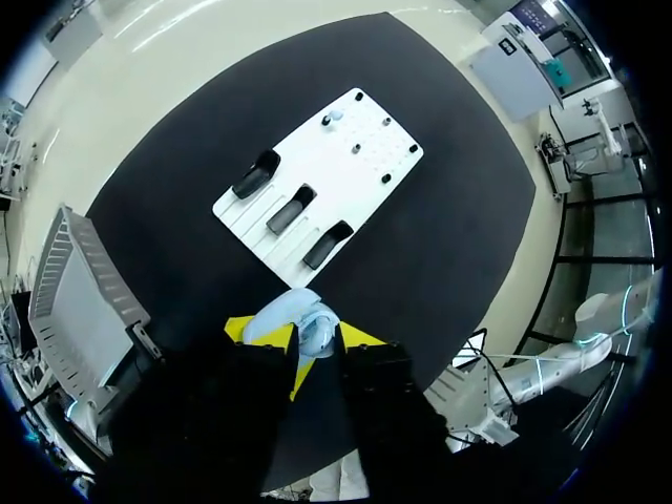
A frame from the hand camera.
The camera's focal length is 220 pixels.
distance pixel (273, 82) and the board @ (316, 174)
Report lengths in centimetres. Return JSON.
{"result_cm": 18.3}
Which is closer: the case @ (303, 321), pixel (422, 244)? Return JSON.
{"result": "case @ (303, 321)"}
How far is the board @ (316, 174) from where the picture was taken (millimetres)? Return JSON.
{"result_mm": 283}
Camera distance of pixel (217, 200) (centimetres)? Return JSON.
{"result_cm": 26.1}
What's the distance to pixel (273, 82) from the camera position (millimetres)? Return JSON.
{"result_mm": 279}
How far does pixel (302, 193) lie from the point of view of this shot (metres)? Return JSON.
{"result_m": 0.250}
